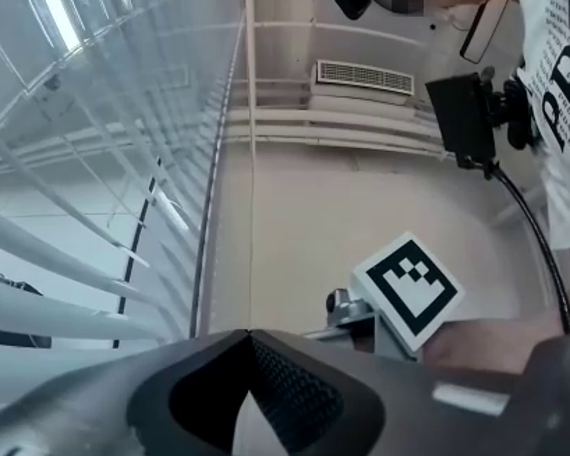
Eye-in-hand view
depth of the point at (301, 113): 1.5 metres
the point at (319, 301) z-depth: 1.4 metres
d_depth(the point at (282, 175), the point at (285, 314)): 0.4 metres
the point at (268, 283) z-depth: 1.4 metres
